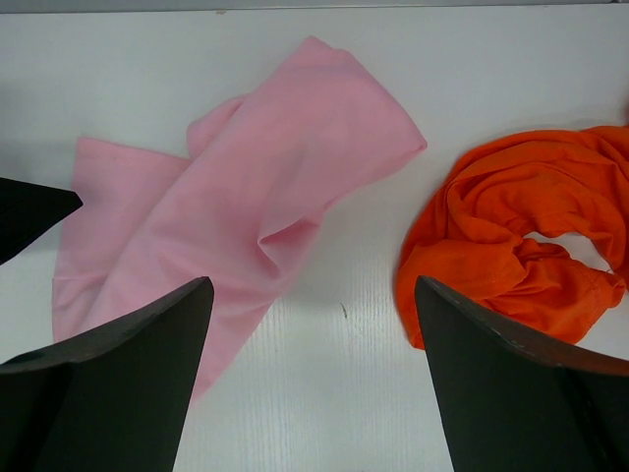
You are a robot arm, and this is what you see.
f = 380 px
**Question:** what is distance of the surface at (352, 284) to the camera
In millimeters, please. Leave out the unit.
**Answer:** 351

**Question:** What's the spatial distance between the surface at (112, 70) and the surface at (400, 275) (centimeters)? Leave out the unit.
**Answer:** 33.2

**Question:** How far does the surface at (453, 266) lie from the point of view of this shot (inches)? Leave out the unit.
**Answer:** 12.0

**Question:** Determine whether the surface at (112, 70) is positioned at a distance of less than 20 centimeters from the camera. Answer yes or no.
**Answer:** no

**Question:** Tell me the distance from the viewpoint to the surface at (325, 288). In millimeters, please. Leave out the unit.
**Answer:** 350

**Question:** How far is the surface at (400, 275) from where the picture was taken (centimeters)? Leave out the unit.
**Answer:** 33.7

